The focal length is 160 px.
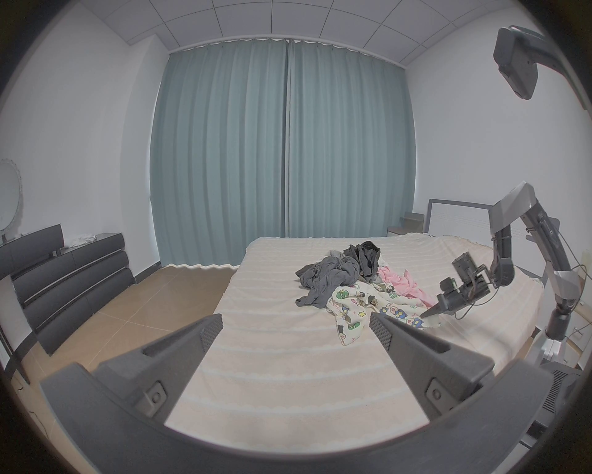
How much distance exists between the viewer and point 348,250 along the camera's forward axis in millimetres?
746

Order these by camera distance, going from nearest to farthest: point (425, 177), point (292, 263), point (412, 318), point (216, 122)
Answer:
point (412, 318) < point (292, 263) < point (216, 122) < point (425, 177)

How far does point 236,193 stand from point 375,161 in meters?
1.627

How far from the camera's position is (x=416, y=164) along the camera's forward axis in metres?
1.719

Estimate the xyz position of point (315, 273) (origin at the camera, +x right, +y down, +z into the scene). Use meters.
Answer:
(0.078, 0.144, 0.618)

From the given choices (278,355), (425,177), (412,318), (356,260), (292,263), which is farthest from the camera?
(425,177)

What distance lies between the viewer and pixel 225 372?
27.1cm

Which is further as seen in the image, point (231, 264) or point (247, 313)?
point (231, 264)

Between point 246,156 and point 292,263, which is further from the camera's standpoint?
point 246,156

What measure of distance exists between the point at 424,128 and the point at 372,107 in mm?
742

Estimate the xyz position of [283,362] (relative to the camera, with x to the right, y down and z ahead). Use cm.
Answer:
(-2.8, 29.6, 31.5)

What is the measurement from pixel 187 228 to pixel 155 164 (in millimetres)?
865

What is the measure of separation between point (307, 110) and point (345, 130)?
0.473m

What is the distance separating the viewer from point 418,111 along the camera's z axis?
1.445 m

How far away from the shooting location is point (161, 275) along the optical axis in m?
1.492

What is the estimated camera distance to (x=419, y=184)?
172.4cm

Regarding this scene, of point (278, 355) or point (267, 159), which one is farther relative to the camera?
point (267, 159)

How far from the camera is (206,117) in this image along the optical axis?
134.0 centimetres

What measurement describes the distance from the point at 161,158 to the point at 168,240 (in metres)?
0.977

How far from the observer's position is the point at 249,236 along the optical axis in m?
1.718

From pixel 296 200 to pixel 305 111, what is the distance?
3.251 ft

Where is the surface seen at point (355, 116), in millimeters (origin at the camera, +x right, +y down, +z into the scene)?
(695, -1391, 1509)

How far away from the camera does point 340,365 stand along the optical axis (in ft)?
0.985
